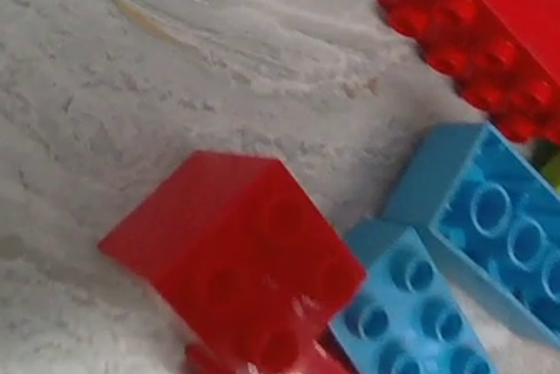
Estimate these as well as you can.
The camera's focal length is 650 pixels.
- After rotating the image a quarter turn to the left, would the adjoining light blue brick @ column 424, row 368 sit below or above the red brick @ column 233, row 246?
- Above
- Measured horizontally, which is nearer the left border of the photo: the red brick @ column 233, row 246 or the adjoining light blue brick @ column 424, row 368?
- The red brick
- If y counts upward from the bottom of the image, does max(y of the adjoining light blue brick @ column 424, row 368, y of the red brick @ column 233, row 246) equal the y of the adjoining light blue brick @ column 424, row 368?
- No
